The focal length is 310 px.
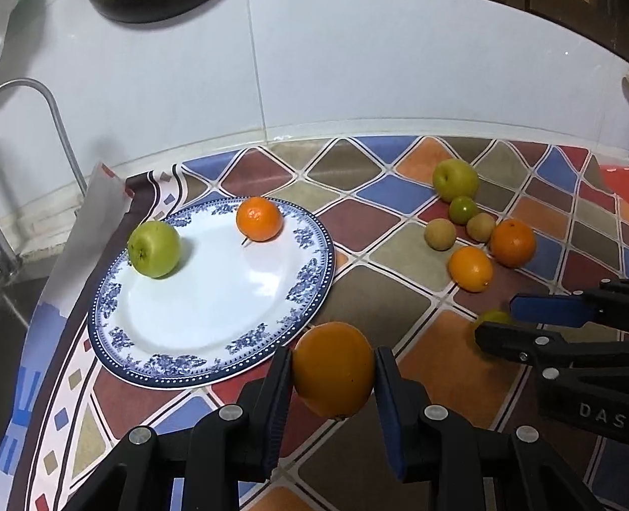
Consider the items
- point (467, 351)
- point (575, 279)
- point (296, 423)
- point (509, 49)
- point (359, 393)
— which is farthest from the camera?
point (509, 49)

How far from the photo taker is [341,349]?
0.329 feet

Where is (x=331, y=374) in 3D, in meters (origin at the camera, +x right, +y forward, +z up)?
(0.005, 0.094, -0.038)

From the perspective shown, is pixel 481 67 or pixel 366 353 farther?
pixel 481 67

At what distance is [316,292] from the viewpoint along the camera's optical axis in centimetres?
20.8

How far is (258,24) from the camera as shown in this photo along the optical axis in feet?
0.917

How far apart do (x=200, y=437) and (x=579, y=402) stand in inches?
4.59

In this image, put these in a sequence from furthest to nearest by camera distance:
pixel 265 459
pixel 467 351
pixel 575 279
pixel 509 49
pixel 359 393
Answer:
pixel 509 49 → pixel 575 279 → pixel 467 351 → pixel 359 393 → pixel 265 459

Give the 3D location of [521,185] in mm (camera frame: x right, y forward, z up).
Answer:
(271, 334, 98)

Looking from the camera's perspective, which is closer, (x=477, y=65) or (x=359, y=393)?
(x=359, y=393)

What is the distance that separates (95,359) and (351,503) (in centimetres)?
21.1

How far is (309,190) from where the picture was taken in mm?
347

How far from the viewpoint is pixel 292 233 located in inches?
10.66

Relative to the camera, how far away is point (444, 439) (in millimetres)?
60

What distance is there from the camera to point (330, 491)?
11.9cm

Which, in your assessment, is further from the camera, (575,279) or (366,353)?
(575,279)

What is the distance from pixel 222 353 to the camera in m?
0.179

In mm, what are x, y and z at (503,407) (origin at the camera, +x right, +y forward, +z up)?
(109, 138, -86)

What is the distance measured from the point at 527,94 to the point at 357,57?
0.259 metres

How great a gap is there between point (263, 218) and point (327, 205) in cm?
8.6

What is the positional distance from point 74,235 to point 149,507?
0.325 meters

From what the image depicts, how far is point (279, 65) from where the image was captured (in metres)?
0.316

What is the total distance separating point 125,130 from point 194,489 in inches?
17.13
